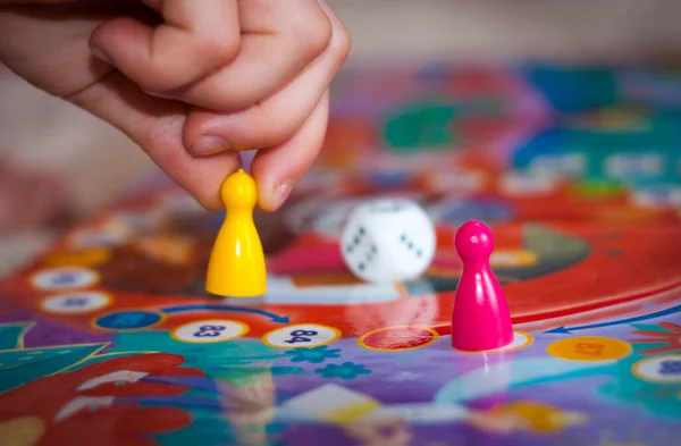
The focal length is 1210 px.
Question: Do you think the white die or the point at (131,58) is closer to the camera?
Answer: the point at (131,58)

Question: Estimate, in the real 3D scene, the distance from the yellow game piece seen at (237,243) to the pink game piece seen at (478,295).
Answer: 5 cm

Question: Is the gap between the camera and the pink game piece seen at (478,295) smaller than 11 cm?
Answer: no

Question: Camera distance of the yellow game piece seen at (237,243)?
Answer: 24 cm

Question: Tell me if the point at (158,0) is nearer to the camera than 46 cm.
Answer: yes

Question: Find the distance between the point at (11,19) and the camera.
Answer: 24 cm

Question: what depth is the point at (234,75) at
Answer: 21 cm

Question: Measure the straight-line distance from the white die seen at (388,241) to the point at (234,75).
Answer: 5 cm

